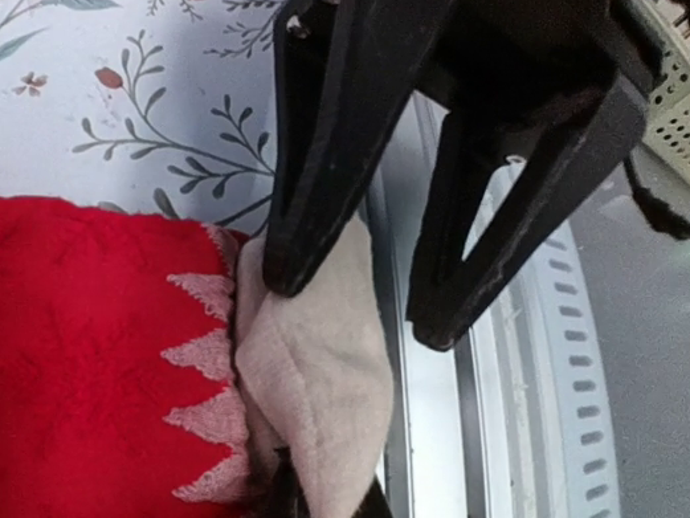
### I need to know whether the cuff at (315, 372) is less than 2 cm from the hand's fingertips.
No

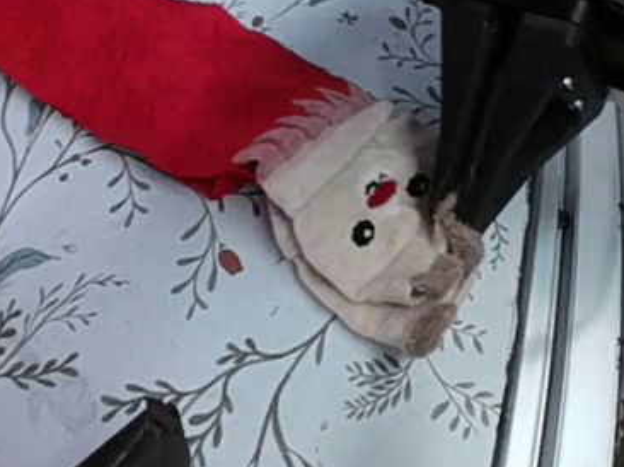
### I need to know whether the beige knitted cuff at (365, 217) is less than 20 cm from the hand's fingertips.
Yes

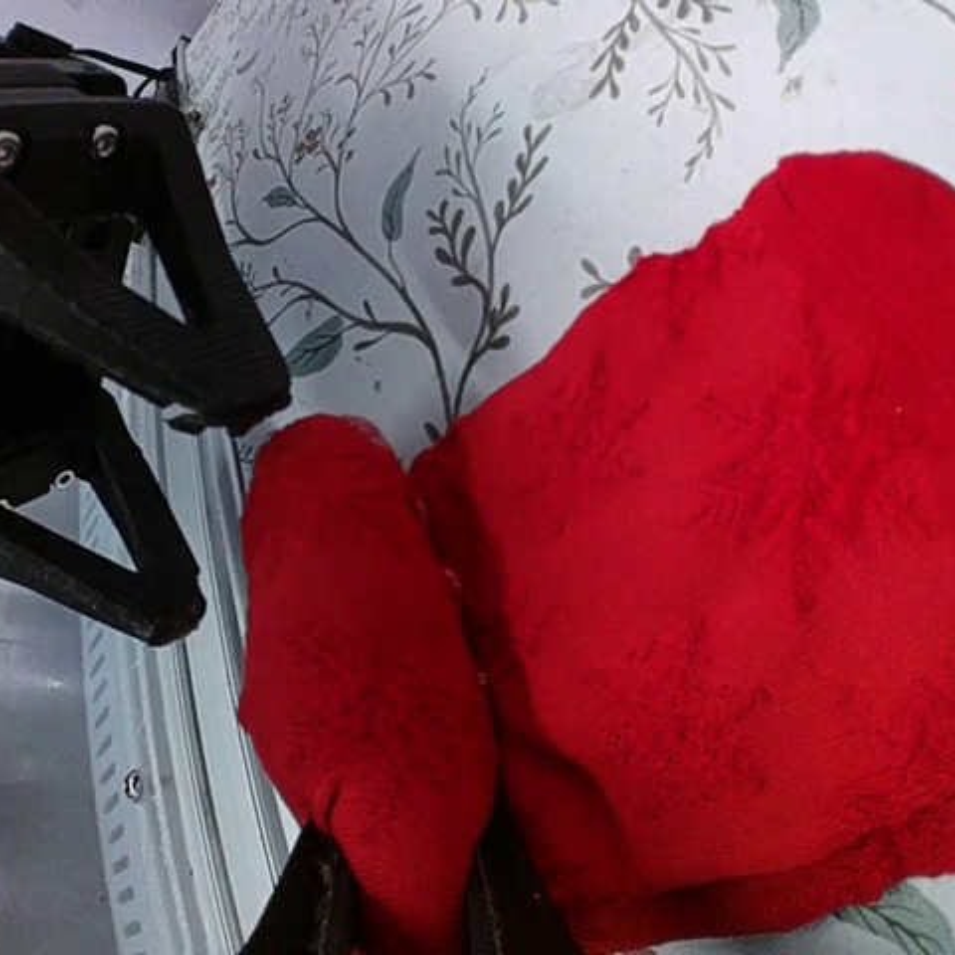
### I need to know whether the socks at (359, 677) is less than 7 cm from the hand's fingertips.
Yes

